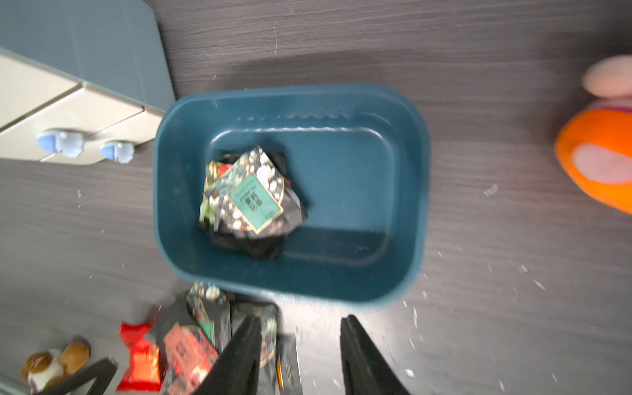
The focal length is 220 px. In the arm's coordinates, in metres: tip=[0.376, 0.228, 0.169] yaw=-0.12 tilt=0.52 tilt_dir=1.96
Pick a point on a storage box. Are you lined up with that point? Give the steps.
Storage box: pixel (294, 90)
Where the gripper would land: (345, 247)
Gap right in the image ≈ -0.036 m
Gap up in the image ≈ 0.133 m
Image right, in the arm's axes = (cos(yaw), sin(yaw)) = (cos(-0.12), sin(-0.12)) = (0.993, -0.120)
Image up, in the arm's axes = (-sin(yaw), cos(yaw)) = (0.120, 0.993)
Move = gap right × image right + gap up × image up = -0.036 × (0.993, -0.120) + 0.133 × (0.120, 0.993) = (-0.020, 0.136) m
New position = tip + move = (0.376, 0.228) + (-0.020, 0.136) = (0.356, 0.364) m
Distance to move = √((-0.020)² + 0.136²) = 0.137 m
Lined up (within 0.02 m)? 0.137 ≥ 0.02, so no
